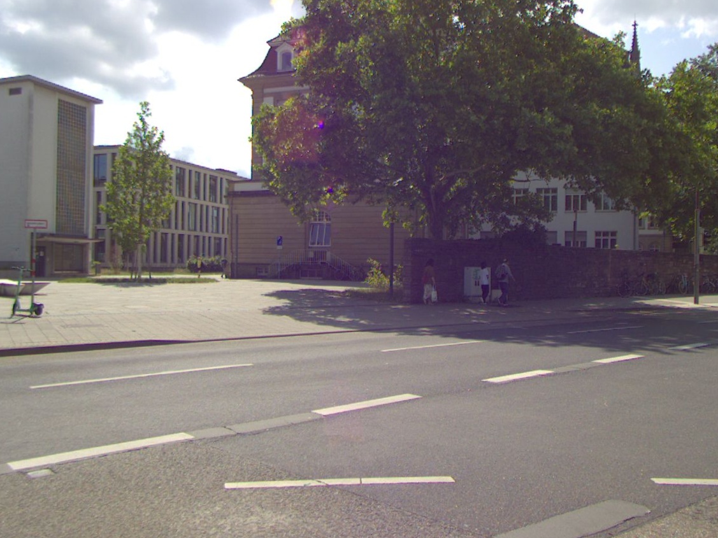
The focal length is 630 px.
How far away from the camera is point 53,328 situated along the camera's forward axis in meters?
12.9

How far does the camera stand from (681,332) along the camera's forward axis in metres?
14.1

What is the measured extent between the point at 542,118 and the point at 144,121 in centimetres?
2286

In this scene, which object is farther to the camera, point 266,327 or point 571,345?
point 266,327

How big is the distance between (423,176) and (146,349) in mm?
19176

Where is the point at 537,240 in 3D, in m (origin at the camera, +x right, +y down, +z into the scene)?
(7.78, -1.21, 27.70)

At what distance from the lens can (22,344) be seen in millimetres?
10933

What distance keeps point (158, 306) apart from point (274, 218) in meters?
27.3

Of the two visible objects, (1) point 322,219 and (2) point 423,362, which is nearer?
(2) point 423,362

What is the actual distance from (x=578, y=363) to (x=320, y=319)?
26.9 ft

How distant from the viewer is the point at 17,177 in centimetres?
4120

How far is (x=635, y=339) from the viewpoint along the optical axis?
12.9 meters

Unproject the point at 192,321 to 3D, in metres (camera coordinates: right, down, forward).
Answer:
(-3.96, 1.21, 14.81)

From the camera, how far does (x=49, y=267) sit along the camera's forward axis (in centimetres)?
4351

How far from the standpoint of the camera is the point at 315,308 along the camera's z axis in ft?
62.3

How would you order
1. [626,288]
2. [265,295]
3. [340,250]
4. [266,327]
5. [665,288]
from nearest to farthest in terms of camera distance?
[266,327] → [265,295] → [626,288] → [665,288] → [340,250]

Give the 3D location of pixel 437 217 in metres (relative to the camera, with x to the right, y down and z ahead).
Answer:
(3.55, -2.24, 28.35)

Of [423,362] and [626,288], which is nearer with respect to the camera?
[423,362]

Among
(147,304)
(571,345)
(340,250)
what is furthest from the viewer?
(340,250)

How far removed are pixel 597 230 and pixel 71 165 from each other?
41342mm

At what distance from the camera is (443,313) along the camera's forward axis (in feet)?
61.1

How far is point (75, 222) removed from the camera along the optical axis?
45.8 meters

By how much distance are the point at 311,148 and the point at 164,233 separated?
52.4m
